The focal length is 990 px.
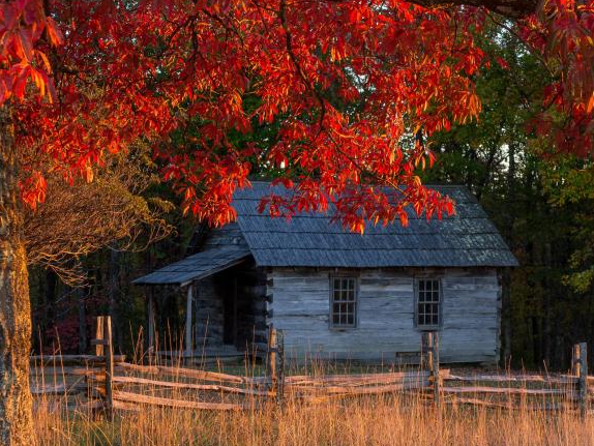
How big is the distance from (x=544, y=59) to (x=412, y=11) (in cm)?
298

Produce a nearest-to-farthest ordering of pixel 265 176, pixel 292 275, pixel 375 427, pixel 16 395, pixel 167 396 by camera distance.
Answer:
pixel 16 395, pixel 375 427, pixel 167 396, pixel 292 275, pixel 265 176

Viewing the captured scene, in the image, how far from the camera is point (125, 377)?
12.5m

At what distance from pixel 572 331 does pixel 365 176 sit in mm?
25904

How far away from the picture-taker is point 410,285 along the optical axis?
2539cm

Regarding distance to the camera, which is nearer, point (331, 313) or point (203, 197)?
point (203, 197)

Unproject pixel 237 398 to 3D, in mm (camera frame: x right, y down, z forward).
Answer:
(-787, 2331, 13148)

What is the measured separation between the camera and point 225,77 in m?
9.48

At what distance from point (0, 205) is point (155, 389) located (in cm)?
673

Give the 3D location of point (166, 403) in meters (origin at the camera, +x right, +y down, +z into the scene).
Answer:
(-1.62, 2.23, 12.33)

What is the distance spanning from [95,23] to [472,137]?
21683 mm

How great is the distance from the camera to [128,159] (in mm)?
18283

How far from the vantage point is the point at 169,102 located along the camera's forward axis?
988 cm

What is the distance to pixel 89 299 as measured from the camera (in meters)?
32.0

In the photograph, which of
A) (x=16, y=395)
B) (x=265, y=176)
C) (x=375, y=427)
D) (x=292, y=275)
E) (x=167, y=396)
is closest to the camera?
(x=16, y=395)

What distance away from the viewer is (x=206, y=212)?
31.3 feet

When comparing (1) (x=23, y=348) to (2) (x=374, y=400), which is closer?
(1) (x=23, y=348)

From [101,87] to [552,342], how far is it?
26.6 meters

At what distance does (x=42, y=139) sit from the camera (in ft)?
31.8

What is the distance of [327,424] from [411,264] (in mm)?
14837

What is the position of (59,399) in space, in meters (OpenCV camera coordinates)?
(-2.95, 2.20, 12.38)

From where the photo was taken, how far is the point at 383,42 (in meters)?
8.96
